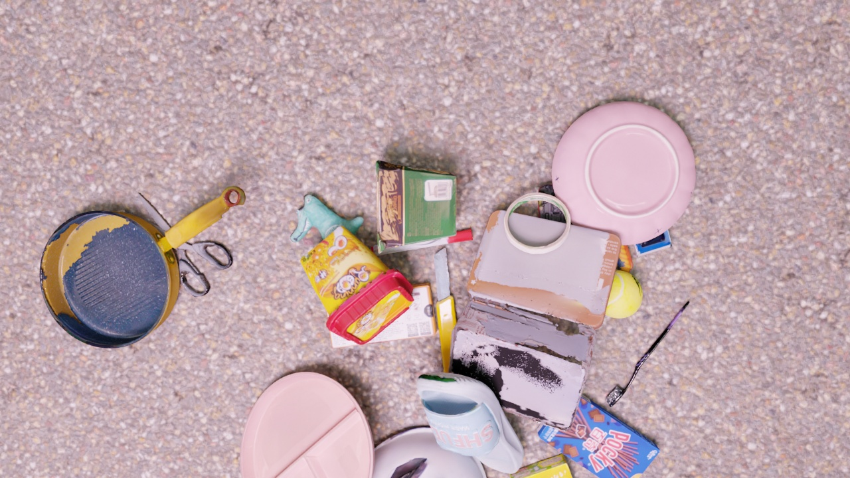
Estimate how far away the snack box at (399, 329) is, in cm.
87.7
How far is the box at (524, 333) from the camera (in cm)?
79.6
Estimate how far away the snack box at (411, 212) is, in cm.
81.1
